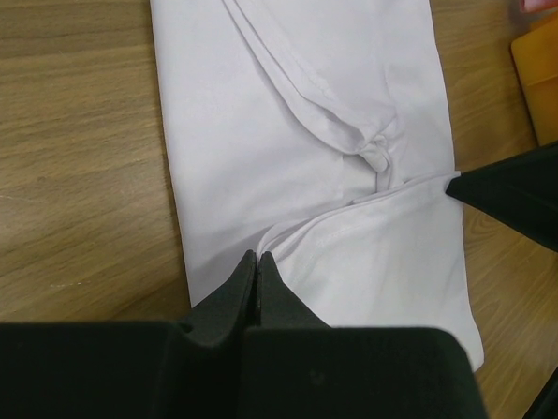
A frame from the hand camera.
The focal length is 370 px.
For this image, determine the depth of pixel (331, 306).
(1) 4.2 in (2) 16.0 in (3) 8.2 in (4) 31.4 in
3
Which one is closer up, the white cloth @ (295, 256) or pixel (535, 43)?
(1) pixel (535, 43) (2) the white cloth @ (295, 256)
2
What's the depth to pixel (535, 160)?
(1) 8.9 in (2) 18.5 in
1
